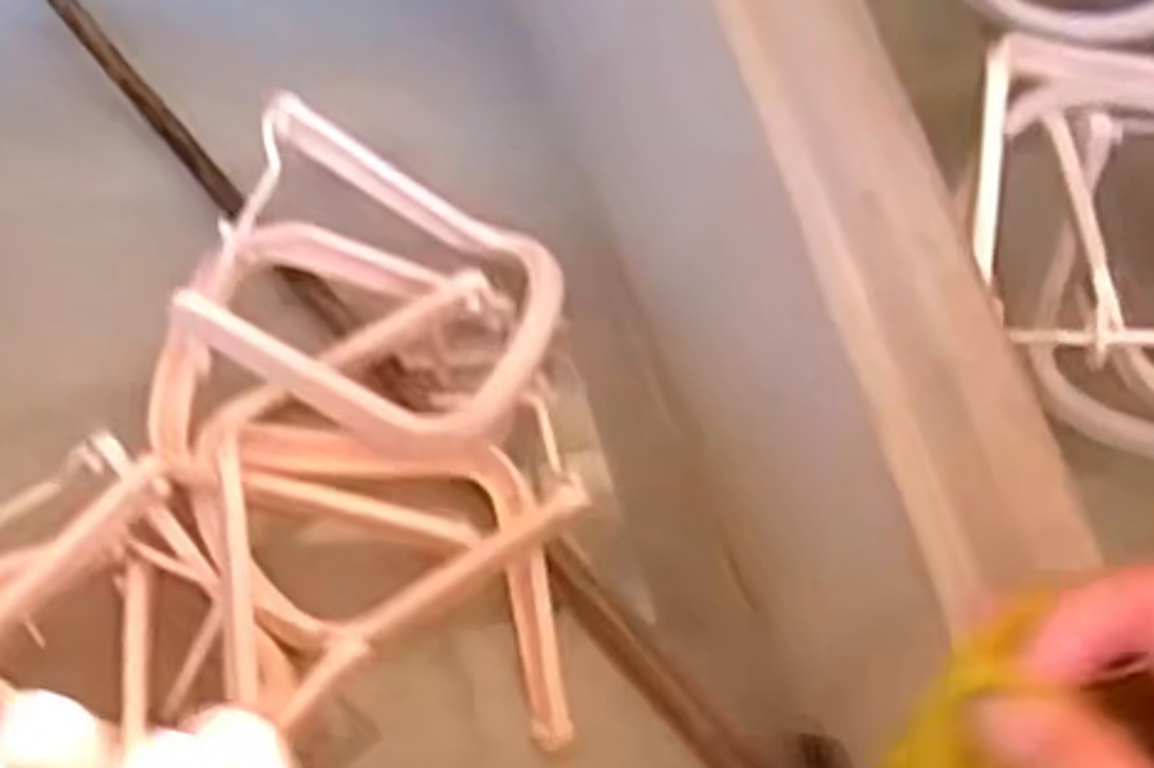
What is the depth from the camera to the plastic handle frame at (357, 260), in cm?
81.9
